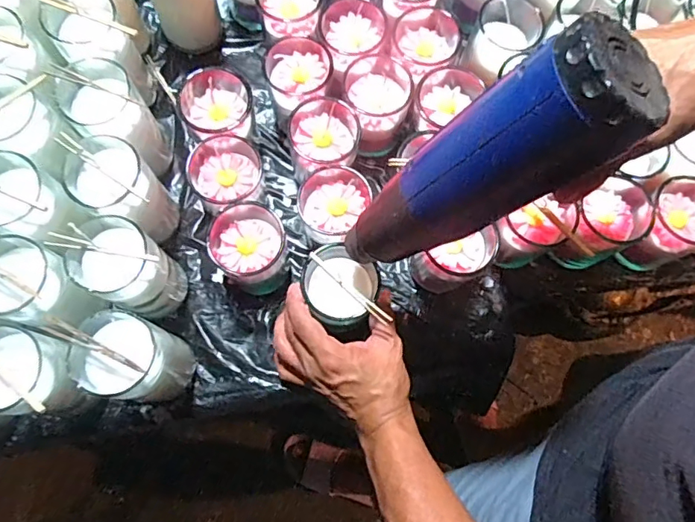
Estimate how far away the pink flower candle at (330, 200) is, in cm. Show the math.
Edges: (354, 169), (309, 231)
True size ≈ 8.1 cm
Apparent size = √((354 − 309)² + (231 − 169)²) = 77 px
Focal length ≈ 500 px
Depth = focal length × true size / apparent size = 500 × 8.1 / 77 = 52.6 cm
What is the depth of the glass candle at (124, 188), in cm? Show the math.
Edges: (55, 140), (171, 197)
True size ≈ 12.4 cm
Apparent size = √((171 − 55)² + (197 − 140)²) = 129 px
Depth = focal length × true size / apparent size = 500 × 12.4 / 129 = 48.1 cm
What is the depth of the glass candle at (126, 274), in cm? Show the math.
Edges: (74, 233), (187, 291)
True size ≈ 11.9 cm
Apparent size = √((187 − 74)² + (291 − 233)²) = 127 px
Depth = focal length × true size / apparent size = 500 × 11.9 / 127 = 46.9 cm
